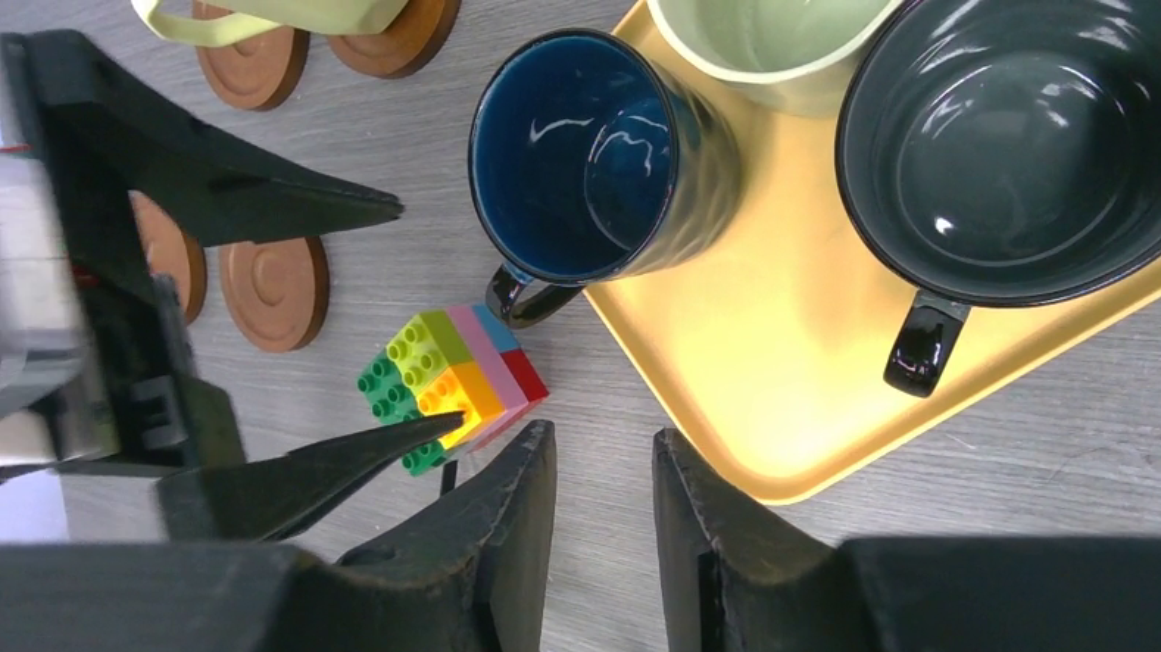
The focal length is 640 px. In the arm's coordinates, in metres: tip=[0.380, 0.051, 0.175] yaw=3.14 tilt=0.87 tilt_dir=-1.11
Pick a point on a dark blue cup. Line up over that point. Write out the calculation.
Dark blue cup: at (602, 158)
Going straight down, the gripper lands at: (772, 363)
Offset right in the picture ≈ -0.077 m
Offset up in the picture ≈ 0.095 m
Picture right, in the arm's axes = (cos(yaw), sin(yaw)) = (cos(3.14), sin(3.14)) = (-1.000, 0.002)
Picture up, in the arm's axes = (-sin(yaw), cos(yaw)) = (-0.002, -1.000)
Move = offset right * picture right + offset up * picture up = -0.077 * (-1.000, 0.002) + 0.095 * (-0.002, -1.000) = (0.077, -0.095) m
Target = tip + move = (0.380, 0.051) + (0.077, -0.095) = (0.457, -0.044) m
Distance to move = sqrt(0.077^2 + (-0.095)^2) = 0.122 m
Already lined up (within 0.02 m)? 0.122 >= 0.02, so no
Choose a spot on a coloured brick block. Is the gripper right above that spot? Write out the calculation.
Coloured brick block: at (425, 349)
Going straight down, the gripper lands at: (772, 363)
Offset right in the picture ≈ -0.160 m
Offset up in the picture ≈ 0.004 m
Picture right, in the arm's axes = (cos(yaw), sin(yaw)) = (cos(3.14), sin(3.14)) = (-1.000, 0.002)
Picture up, in the arm's axes = (-sin(yaw), cos(yaw)) = (-0.002, -1.000)
Move = offset right * picture right + offset up * picture up = -0.160 * (-1.000, 0.002) + 0.004 * (-0.002, -1.000) = (0.160, -0.004) m
Target = tip + move = (0.380, 0.051) + (0.160, -0.004) = (0.540, 0.047) m
Distance to move = sqrt(0.160^2 + (-0.004)^2) = 0.160 m
Lined up (within 0.02 m)? 0.160 >= 0.02, so no
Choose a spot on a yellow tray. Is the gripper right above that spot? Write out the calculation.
Yellow tray: at (754, 330)
Going straight down, the gripper lands at: (772, 363)
Offset right in the picture ≈ -0.009 m
Offset up in the picture ≈ 0.015 m
Picture right, in the arm's axes = (cos(yaw), sin(yaw)) = (cos(3.14), sin(3.14)) = (-1.000, 0.002)
Picture up, in the arm's axes = (-sin(yaw), cos(yaw)) = (-0.002, -1.000)
Move = offset right * picture right + offset up * picture up = -0.009 * (-1.000, 0.002) + 0.015 * (-0.002, -1.000) = (0.009, -0.015) m
Target = tip + move = (0.380, 0.051) + (0.009, -0.015) = (0.389, 0.036) m
Distance to move = sqrt(0.009^2 + (-0.015)^2) = 0.017 m
Lined up (within 0.02 m)? 0.017 < 0.02, so yes
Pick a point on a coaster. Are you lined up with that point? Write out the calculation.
Coaster: at (272, 273)
Going straight down, the gripper lands at: (772, 363)
Offset right in the picture ≈ -0.353 m
Offset up in the picture ≈ 0.044 m
Picture right, in the arm's axes = (cos(yaw), sin(yaw)) = (cos(3.14), sin(3.14)) = (-1.000, 0.002)
Picture up, in the arm's axes = (-sin(yaw), cos(yaw)) = (-0.002, -1.000)
Move = offset right * picture right + offset up * picture up = -0.353 * (-1.000, 0.002) + 0.044 * (-0.002, -1.000) = (0.353, -0.045) m
Target = tip + move = (0.380, 0.051) + (0.353, -0.045) = (0.733, 0.006) m
Distance to move = sqrt(0.353^2 + (-0.045)^2) = 0.356 m
Lined up (within 0.02 m)? 0.356 >= 0.02, so no
